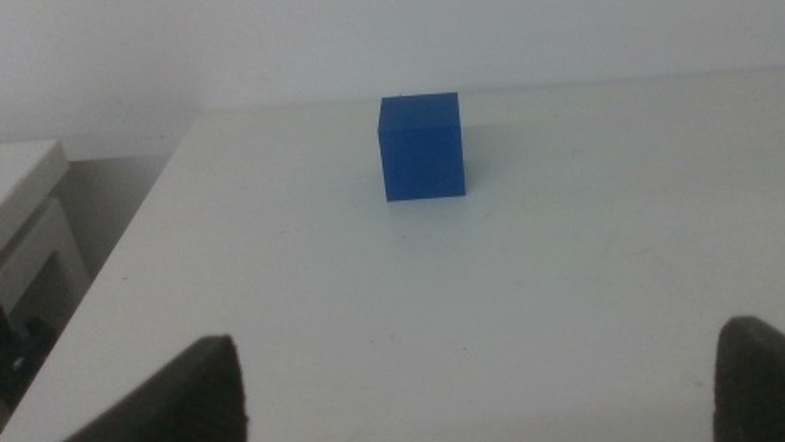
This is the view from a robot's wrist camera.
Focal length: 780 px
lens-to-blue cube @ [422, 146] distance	47.2 cm
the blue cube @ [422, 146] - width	4.9 cm
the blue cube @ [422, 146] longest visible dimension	7.0 cm
